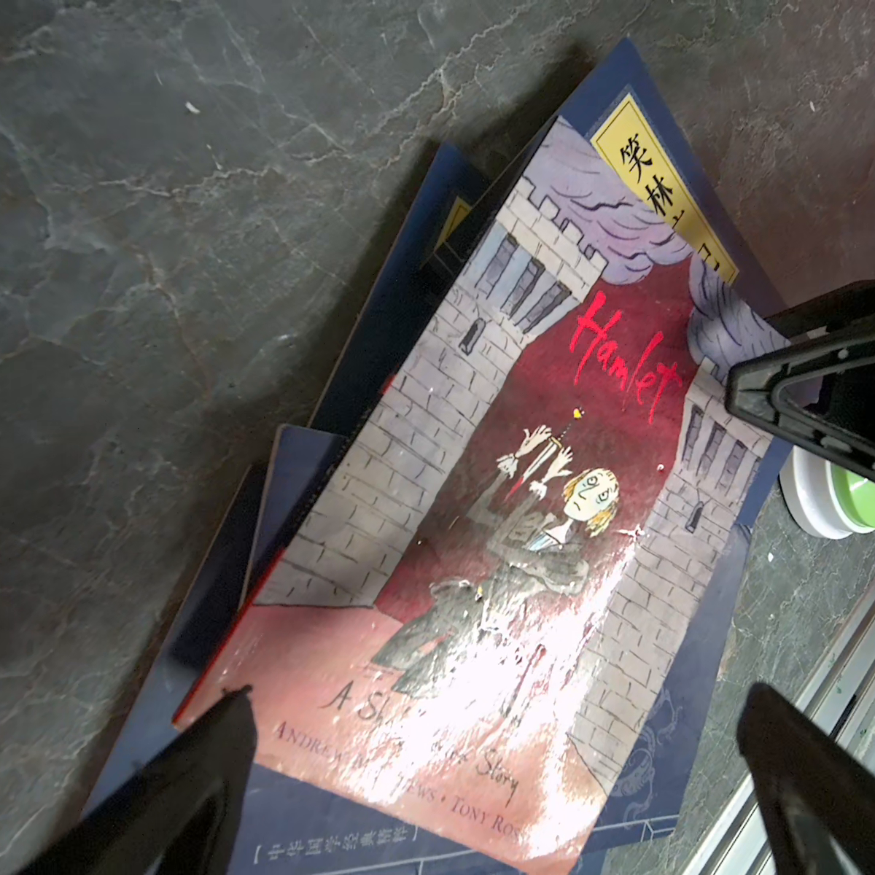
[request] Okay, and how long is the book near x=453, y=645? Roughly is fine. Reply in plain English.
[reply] Measured along its longest side, the book near x=453, y=645 is about 25 centimeters.
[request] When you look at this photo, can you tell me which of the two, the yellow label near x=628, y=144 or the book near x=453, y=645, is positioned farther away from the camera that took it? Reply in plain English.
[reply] Between the yellow label near x=628, y=144 and the book near x=453, y=645, the greater distance from the camera belongs to the yellow label.
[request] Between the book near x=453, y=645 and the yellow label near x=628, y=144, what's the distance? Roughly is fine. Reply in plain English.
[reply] The distance of the book near x=453, y=645 from the yellow label near x=628, y=144 is about 19 centimeters.
